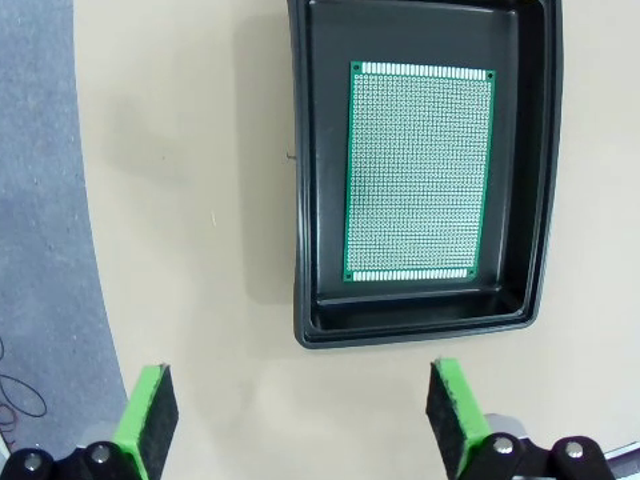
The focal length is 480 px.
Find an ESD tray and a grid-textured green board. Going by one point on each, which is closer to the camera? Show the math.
ESD tray: pixel (304, 167), depth ≈ 21.4 cm
Grid-textured green board: pixel (420, 172), depth ≈ 25.2 cm
Compare the depths: 21.4 < 25.2
Answer: ESD tray
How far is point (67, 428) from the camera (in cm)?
131.9
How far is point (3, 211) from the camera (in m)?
1.09
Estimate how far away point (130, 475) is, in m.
0.09
